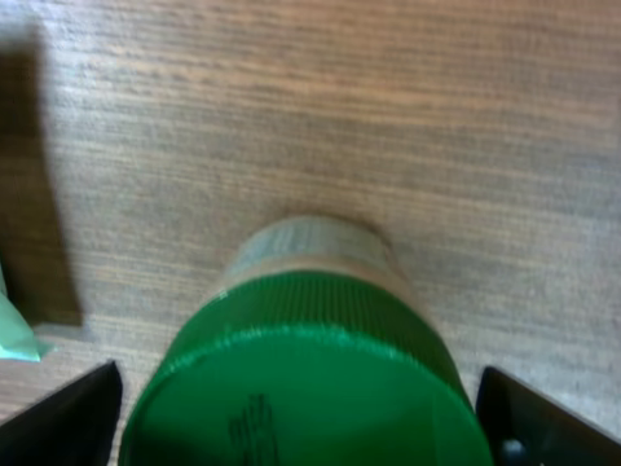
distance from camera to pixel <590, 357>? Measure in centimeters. 15.4
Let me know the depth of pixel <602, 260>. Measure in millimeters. 145
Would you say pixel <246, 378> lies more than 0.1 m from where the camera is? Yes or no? no
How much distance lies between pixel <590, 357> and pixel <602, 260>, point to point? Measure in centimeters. 3.7
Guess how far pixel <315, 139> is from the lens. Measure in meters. 0.138
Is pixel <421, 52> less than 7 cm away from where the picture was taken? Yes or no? no
